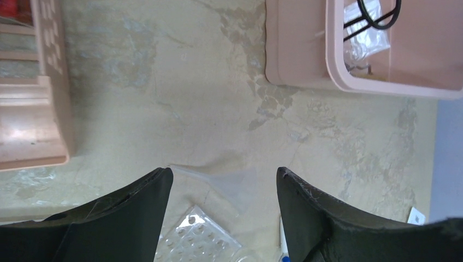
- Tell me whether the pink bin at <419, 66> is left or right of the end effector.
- right
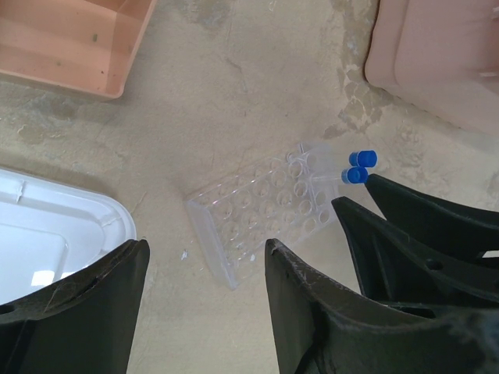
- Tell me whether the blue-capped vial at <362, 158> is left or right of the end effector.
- right
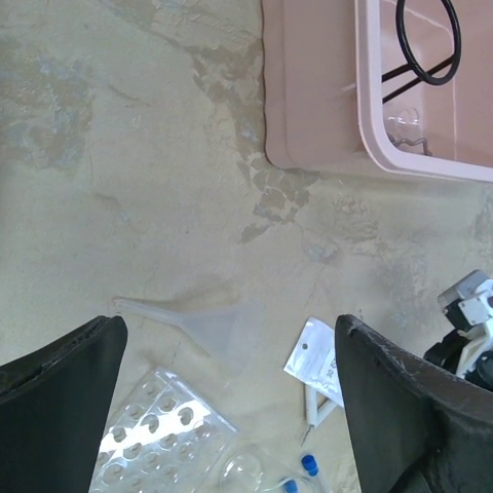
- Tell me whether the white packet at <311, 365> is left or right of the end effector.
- right
